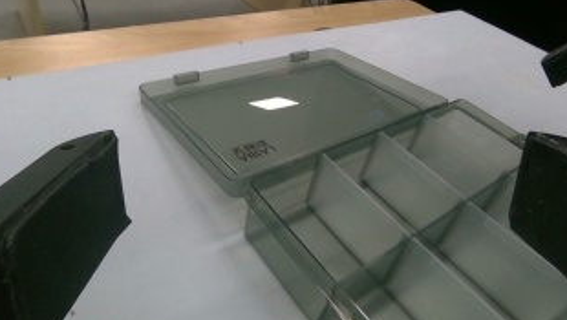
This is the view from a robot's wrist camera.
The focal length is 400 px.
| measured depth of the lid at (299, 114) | 31.2 centimetres |
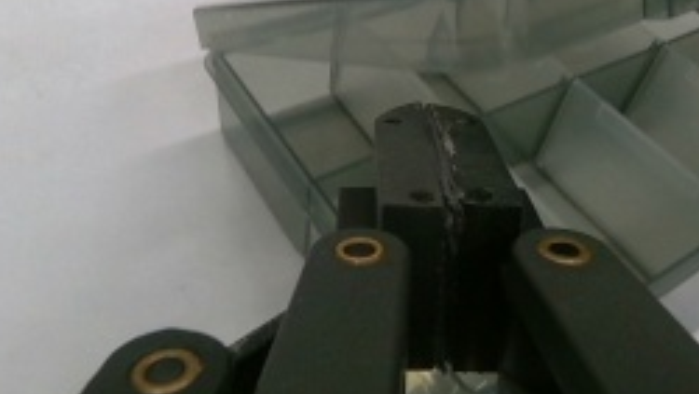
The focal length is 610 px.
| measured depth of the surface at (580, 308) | 6.5 centimetres |
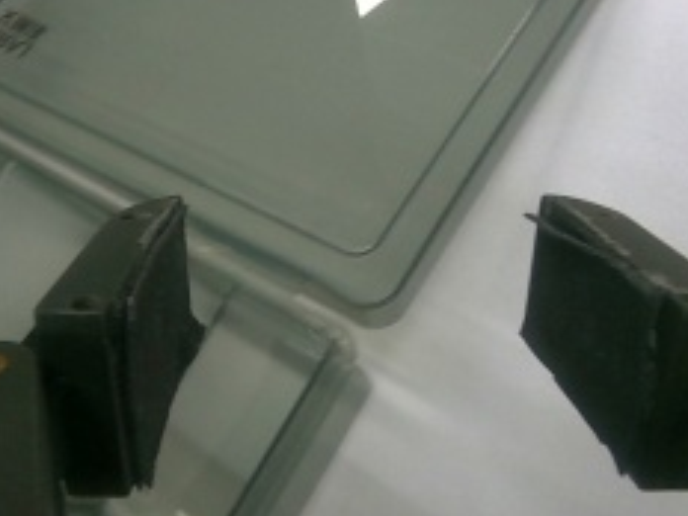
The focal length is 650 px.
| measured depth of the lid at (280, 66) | 19.3 centimetres |
